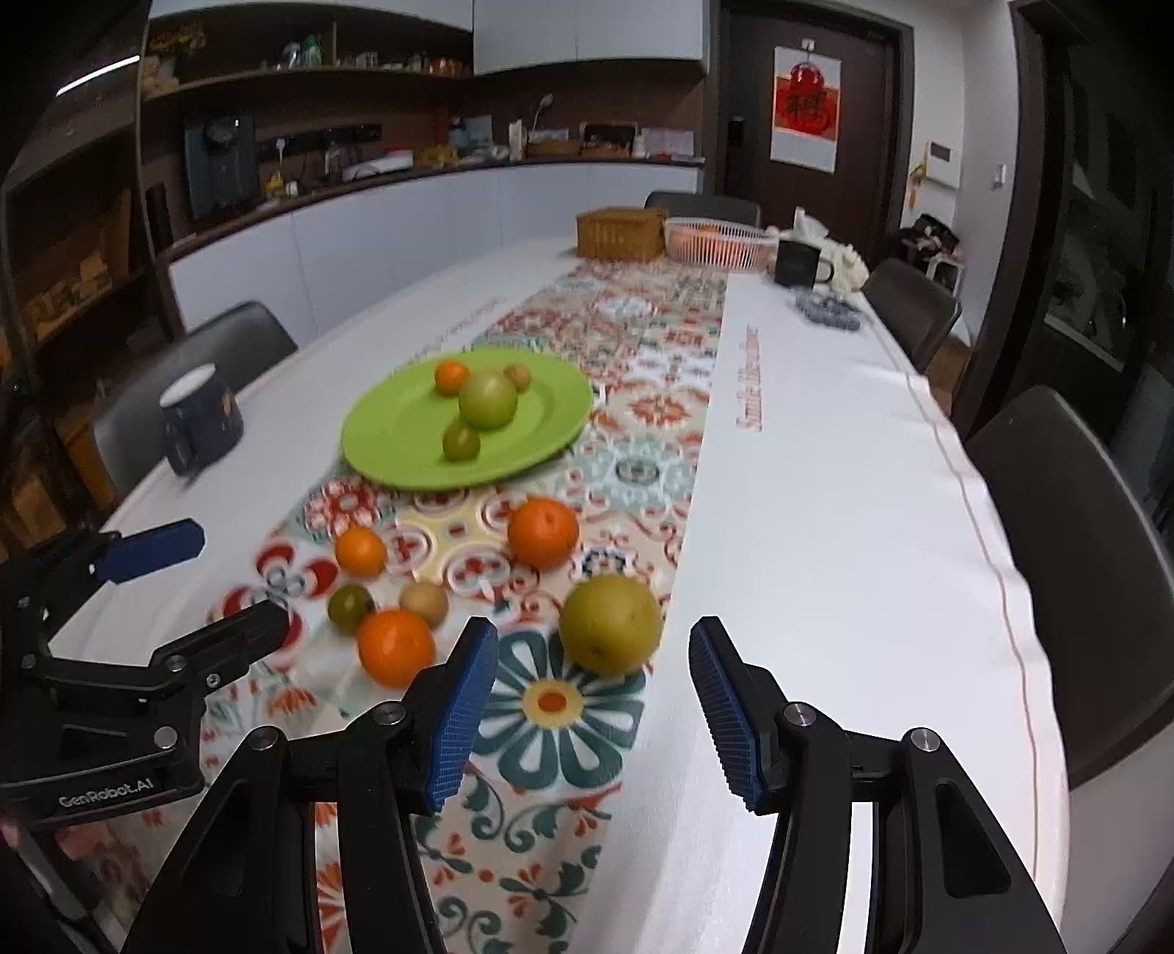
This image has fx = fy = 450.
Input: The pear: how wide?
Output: approximately 47 mm
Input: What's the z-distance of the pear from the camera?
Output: approximately 187 mm
